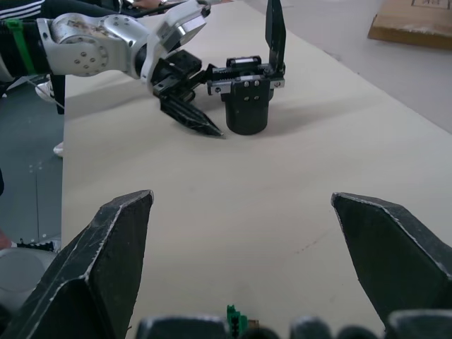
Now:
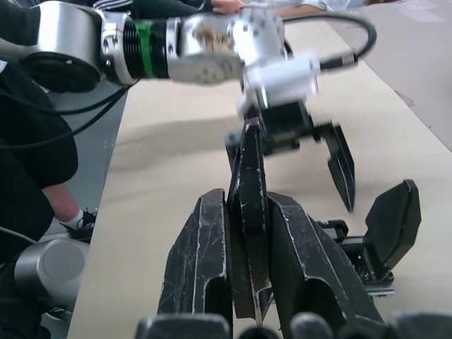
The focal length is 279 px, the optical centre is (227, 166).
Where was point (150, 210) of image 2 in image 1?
[121, 176]
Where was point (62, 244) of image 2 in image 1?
[13, 253]
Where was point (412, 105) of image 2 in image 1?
[340, 59]
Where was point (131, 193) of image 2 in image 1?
[96, 166]
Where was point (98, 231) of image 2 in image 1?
[67, 206]
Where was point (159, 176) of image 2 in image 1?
[124, 146]
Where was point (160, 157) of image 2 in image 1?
[119, 129]
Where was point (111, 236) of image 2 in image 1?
[84, 207]
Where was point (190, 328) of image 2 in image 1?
on the gripper
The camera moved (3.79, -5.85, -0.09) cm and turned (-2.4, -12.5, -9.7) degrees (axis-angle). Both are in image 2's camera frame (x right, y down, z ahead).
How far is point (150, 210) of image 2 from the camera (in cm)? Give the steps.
In image 1: (121, 176)
Lens distortion: small
Without the rotation = (121, 176) rotated by (2.4, 12.5, 9.7) degrees = (187, 152)
Disparity in y = 152 − 210 = -58 px
Pixels from centre = 152 − 166 = -14 px
Depth = (focal length × move down − pixels from centre × move ahead) / disparity = (279 × (-5.85) − (-14) × (-0.09)) / (-58) = (-1632.15 − 1.26) / (-58) = -1633.41 / (-58) = 28.2 cm
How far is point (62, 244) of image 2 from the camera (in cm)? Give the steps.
In image 1: (13, 253)
Lens distortion: small
Without the rotation = (13, 253) rotated by (2.4, 12.5, 9.7) degrees = (90, 203)
Disparity in y = 203 − 244 = -41 px
Pixels from centre = 203 − 166 = 37 px
Depth = (focal length × move down − pixels from centre × move ahead) / disparity = (279 × (-5.85) − 37 × (-0.09)) / (-41) = (-1632.15 − (-3.33)) / (-41) = -1628.82 / (-41) = 39.7 cm
